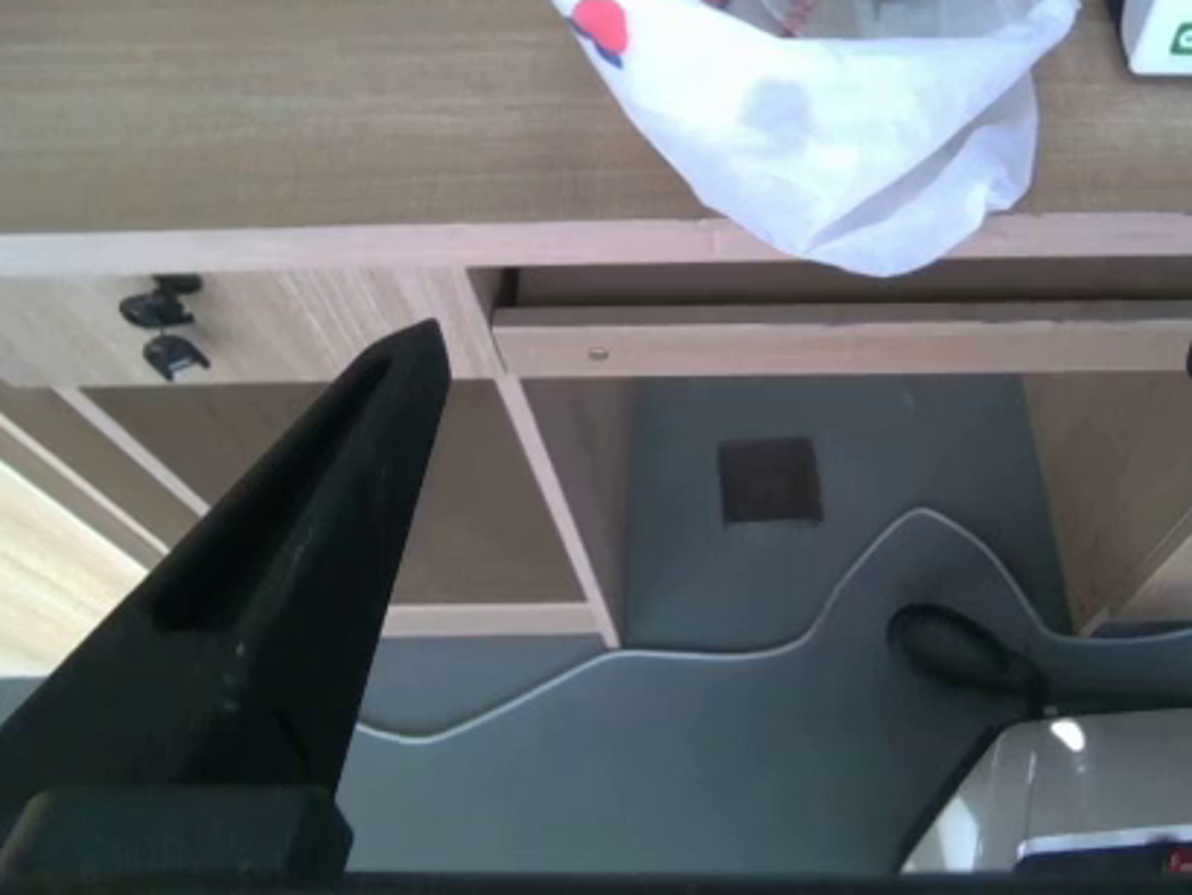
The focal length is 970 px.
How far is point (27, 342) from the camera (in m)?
0.520
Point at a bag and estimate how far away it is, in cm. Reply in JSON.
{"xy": [832, 103], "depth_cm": 36.9}
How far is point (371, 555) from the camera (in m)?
0.105
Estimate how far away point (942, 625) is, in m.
1.033
